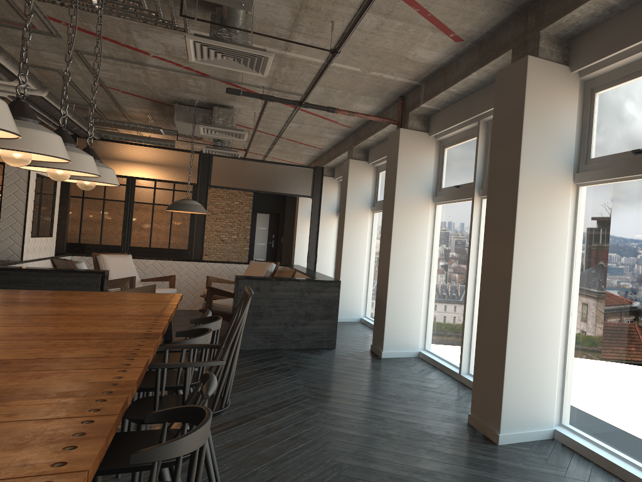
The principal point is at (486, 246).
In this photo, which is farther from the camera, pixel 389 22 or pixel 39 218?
pixel 39 218

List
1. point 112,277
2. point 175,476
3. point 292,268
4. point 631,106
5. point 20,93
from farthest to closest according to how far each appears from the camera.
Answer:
point 292,268 → point 112,277 → point 631,106 → point 20,93 → point 175,476

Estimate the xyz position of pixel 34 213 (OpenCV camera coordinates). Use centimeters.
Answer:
(-536, -39, 619)

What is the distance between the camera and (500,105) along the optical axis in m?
3.89

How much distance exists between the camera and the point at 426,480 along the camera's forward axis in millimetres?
2918

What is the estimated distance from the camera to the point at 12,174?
584 cm

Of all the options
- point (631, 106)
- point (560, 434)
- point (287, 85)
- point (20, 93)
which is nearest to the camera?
point (20, 93)

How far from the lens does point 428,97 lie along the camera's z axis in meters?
5.59

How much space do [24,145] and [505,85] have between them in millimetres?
2766

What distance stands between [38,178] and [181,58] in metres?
2.54

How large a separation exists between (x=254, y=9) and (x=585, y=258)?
129 inches

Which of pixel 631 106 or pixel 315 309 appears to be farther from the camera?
pixel 315 309

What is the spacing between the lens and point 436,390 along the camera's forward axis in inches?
188

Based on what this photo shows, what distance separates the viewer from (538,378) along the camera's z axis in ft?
12.1

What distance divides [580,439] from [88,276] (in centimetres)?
503

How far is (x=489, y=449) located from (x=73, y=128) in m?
8.24

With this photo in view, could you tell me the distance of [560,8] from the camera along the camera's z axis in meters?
3.46

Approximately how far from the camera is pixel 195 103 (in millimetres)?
7206

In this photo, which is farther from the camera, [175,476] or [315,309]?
[315,309]

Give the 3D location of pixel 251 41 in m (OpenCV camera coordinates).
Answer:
(-1.89, -1.64, 4.17)

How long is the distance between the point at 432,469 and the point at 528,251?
1521 mm

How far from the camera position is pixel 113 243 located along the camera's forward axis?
9637mm

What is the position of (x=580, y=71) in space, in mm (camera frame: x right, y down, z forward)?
(682, -1269, 3786)
